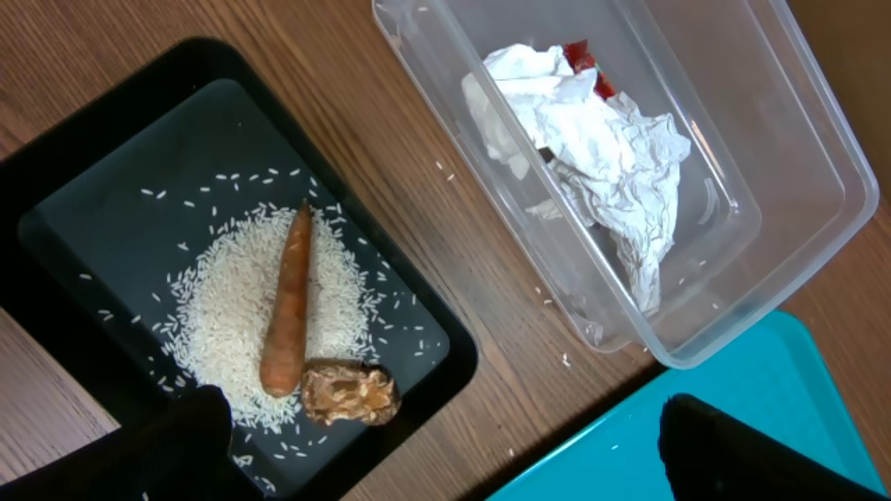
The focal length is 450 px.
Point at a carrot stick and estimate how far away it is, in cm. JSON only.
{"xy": [288, 298], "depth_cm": 28.7}
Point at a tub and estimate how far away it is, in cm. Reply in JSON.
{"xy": [710, 174], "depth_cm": 36.9}
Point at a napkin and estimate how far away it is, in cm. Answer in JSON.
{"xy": [599, 139], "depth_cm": 29.9}
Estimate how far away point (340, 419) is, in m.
0.316
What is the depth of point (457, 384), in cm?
31.5
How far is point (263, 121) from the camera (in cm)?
30.3
